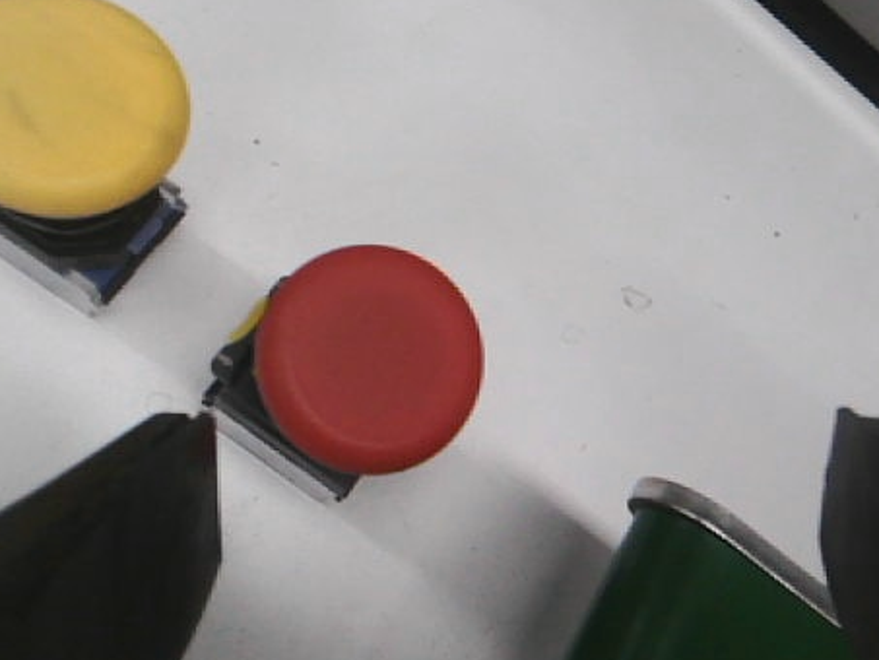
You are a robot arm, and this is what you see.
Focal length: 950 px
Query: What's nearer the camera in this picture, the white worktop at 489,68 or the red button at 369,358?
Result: The red button is closest.
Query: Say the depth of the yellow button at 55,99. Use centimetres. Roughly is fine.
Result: Maybe 15cm.
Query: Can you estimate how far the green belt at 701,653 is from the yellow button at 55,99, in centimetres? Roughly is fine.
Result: ~15cm
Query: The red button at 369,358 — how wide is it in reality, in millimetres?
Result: My estimate is 39mm.
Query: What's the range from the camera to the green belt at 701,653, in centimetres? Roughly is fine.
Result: I'd estimate 17cm.
